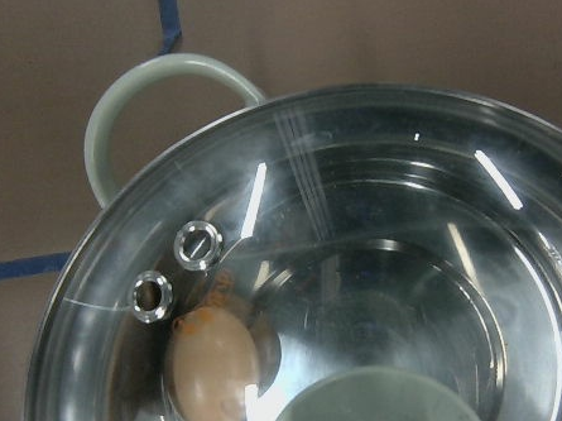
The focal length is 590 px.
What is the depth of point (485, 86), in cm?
31.9
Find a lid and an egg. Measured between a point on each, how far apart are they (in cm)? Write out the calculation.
Lid: pixel (363, 235), depth ≈ 27.9 cm
Egg: pixel (214, 362), depth ≈ 26.0 cm
Offset across the image ≈ 8.7 cm
Depth offset = 27.9 - 26.0 = 1.9 cm
Distance = sqrt(offset across the image^2 + depth offset^2) = sqrt(8.7^2 + 1.9^2) = 8.9 cm
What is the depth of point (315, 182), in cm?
23.9
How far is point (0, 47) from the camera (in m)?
0.325
